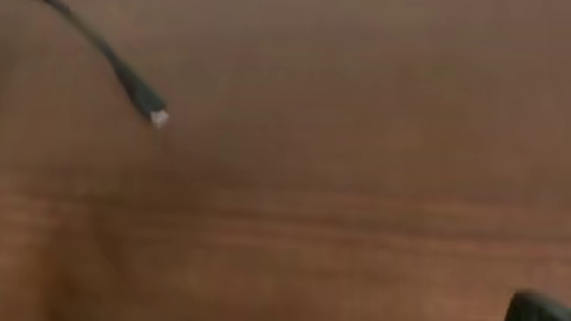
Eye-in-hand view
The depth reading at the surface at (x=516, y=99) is 13.0 in.
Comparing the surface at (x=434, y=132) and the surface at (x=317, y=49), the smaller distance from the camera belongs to the surface at (x=434, y=132).
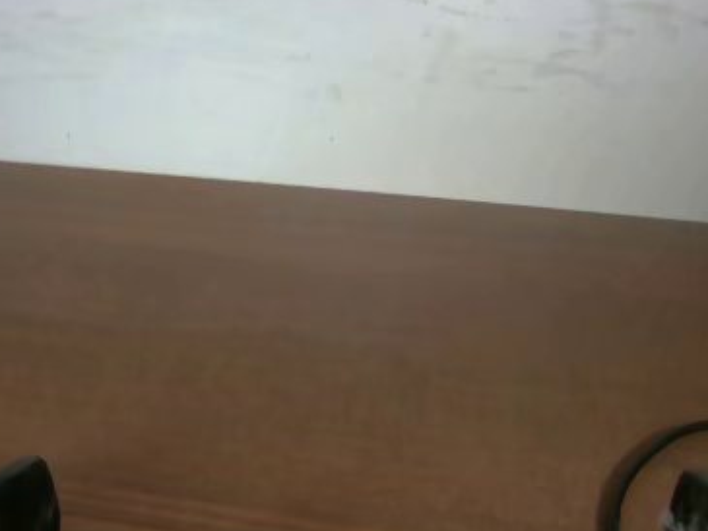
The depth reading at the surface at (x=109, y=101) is 24.3 in.
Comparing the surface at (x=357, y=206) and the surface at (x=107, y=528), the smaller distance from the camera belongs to the surface at (x=107, y=528).
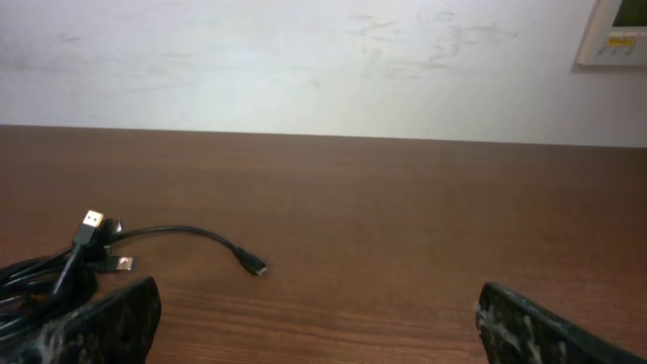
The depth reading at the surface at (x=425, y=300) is 11.8 in.
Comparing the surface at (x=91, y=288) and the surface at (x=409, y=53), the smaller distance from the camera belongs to the surface at (x=91, y=288).
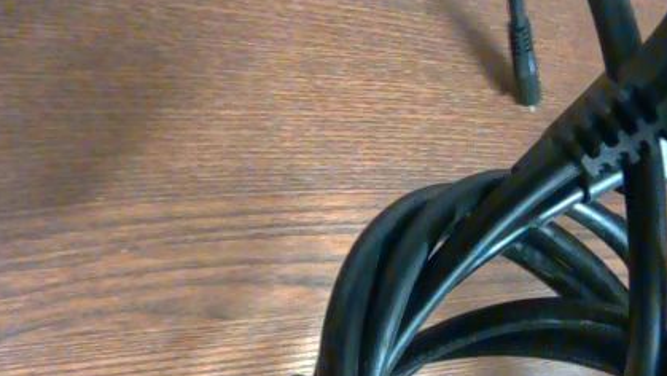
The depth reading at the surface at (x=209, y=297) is 7.2 in.
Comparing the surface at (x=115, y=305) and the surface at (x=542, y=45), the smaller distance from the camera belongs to the surface at (x=115, y=305).
